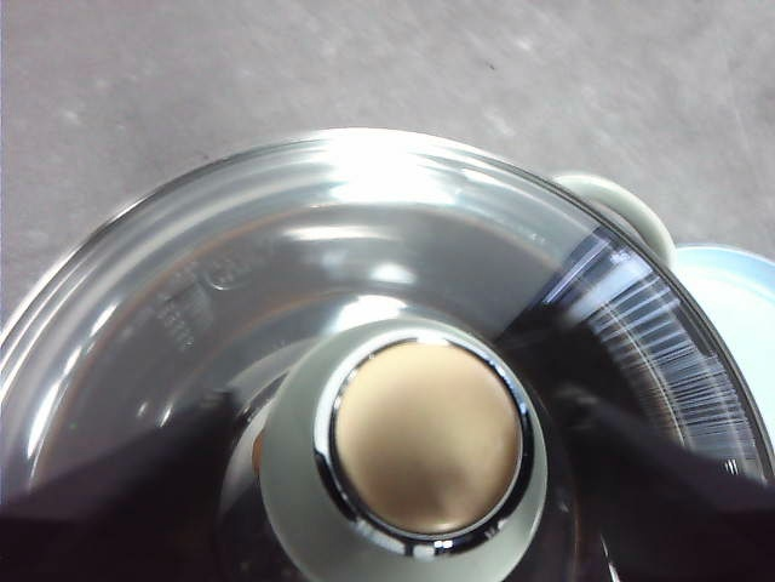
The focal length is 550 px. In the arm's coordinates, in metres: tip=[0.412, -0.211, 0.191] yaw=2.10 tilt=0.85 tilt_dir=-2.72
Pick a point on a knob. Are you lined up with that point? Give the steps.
Knob: pixel (424, 451)
Where the gripper would land if lowered straight down: (396, 402)
Gap right in the picture ≈ 0.004 m
Gap up in the picture ≈ -0.014 m
Picture right, in the arm's axes = (cos(yaw), sin(yaw)) = (cos(2.10), sin(2.10)) = (-0.505, 0.863)
Picture up, in the arm's axes = (-sin(yaw), cos(yaw)) = (-0.863, -0.505)
Move = gap right * picture right + gap up * picture up = 0.004 * (-0.505, 0.863) + (-0.014) * (-0.863, -0.505) = (0.010, 0.011) m
Goal = tip + move = (0.412, -0.211) + (0.010, 0.011) = (0.422, -0.200) m
Length of the move = sqrt(0.010^2 + 0.011^2) = 0.015 m
Lined up (within 0.02 m)? 0.015 < 0.02, so yes
